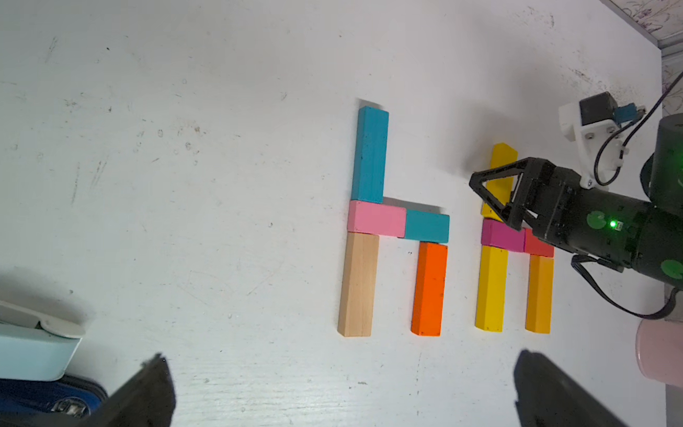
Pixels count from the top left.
Which is further off, pixel (118,104) or pixel (492,328)? Answer in a sentence.
Pixel (492,328) sits farther back.
Are the camera and pixel (601,413) more than 190 millimeters apart?
Nope.
What's the camera depth reading for pixel (24,41), in millimeters? Tell me briefly.
Looks like 239 millimeters.
Depth comparison between pixel (443,55) and pixel (195,68): which is farther? Answer in a sentence.
Pixel (443,55) is the farther one.
I want to know how far pixel (45,9) is from the camera. Measure in millimeters. Tell me briefly.
Roughly 243 millimeters.
